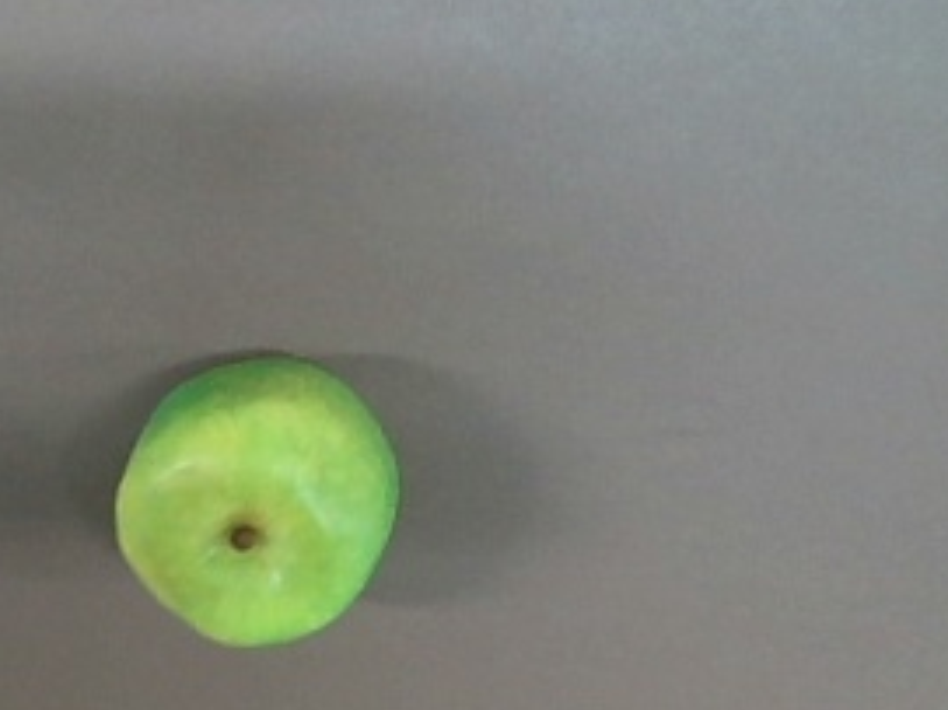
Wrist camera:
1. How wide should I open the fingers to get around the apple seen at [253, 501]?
about 3 inches
